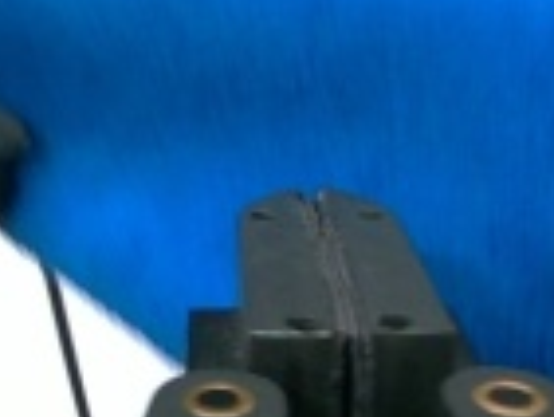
How far are the towel at (347, 104) and the spot at pixel (277, 281) from each other? Answer in mm. About 43 mm, straight-line.
Is the towel at (347, 104) or is the spot at pixel (182, 25) the farther one from the camera? The spot at pixel (182, 25), it's more distant.
camera to the spot at pixel (277, 281) distance pls
Answer in mm. Around 84 mm.
For this photo, is the spot at pixel (288, 92) or the spot at pixel (532, 139) closer to the camera? That's the spot at pixel (532, 139).
